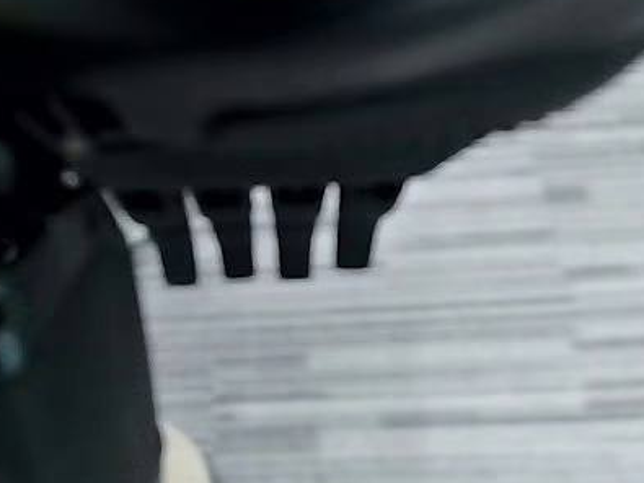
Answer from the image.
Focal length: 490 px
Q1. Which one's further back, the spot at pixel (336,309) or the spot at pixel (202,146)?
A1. The spot at pixel (336,309)

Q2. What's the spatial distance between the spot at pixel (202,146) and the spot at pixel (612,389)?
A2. 0.672 m

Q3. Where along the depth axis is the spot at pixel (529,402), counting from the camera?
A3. 0.593 m

